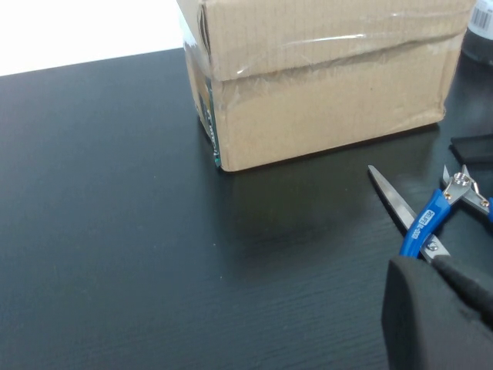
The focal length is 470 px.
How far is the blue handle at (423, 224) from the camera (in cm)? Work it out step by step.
True size ≈ 1.3 cm
Opposite edges: (415, 219), (433, 231)
Size in the image = √((433 − 415)² + (231 − 219)²) = 22 px
Depth = focal length × true size ÷ size in the image = 470 × 1.3 ÷ 22 = 27.8 cm
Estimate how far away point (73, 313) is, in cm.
27.4
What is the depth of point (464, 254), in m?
0.29
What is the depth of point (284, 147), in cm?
36.2
